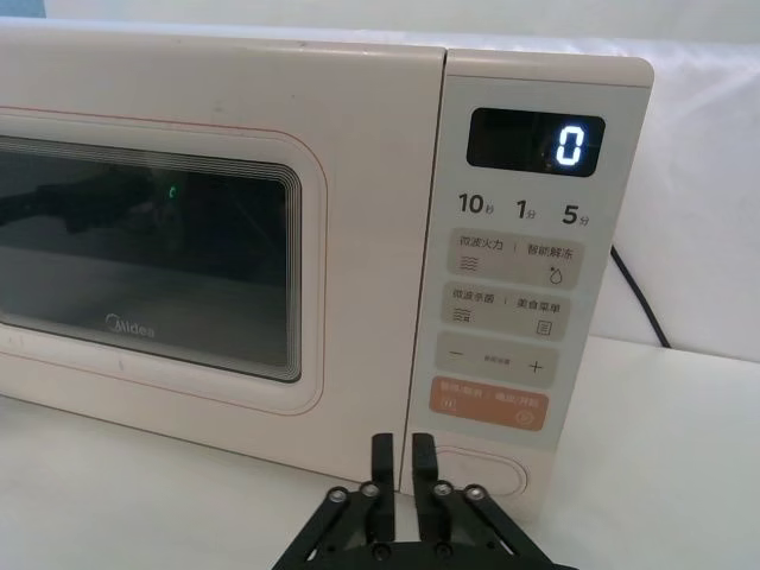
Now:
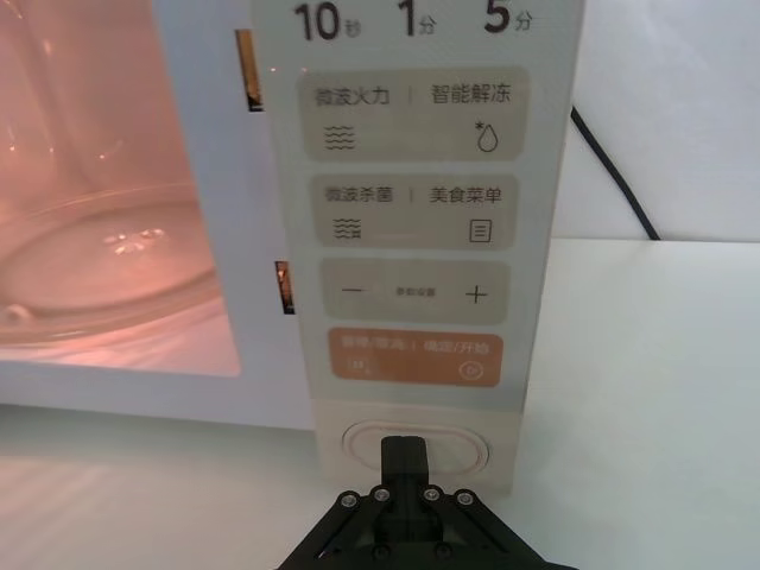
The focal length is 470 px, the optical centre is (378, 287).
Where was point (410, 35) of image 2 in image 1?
[520, 217]
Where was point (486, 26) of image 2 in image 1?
[563, 220]
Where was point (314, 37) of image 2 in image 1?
[466, 210]
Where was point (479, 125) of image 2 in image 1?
[552, 268]
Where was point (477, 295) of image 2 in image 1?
[536, 367]
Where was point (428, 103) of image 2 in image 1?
[524, 253]
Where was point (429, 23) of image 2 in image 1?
[532, 213]
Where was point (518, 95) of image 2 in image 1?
[576, 256]
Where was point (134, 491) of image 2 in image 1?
[252, 481]
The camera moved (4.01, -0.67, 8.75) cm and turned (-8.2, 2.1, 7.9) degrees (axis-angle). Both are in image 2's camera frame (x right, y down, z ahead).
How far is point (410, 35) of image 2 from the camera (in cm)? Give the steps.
Same point in image 1: (520, 217)
Lens distortion: small
Corrected for the turn = (520, 217) rotated by (8.2, -2.1, -7.9) degrees = (490, 129)
Disparity in y = 129 - 35 = 94 px
Pixels from centre = 129 - 287 = -158 px
Depth = (focal length * move down - pixels from centre * move ahead) / disparity = (470 * (-0.67) - (-158) * 8.75) / 94 = (-314.9 - (-1382.5)) / 94 = 1067.6 / 94 = 11.4 cm
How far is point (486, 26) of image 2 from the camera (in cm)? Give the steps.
Same point in image 1: (563, 220)
Lens distortion: small
Corrected for the turn = (563, 220) rotated by (8.2, -2.1, -7.9) degrees = (534, 126)
Disparity in y = 126 - 26 = 100 px
Pixels from centre = 126 - 287 = -161 px
Depth = (focal length * move down - pixels from centre * move ahead) / disparity = (470 * (-0.67) - (-161) * 8.75) / 100 = (-314.9 - (-1408.75)) / 100 = 1093.85 / 100 = 10.9 cm
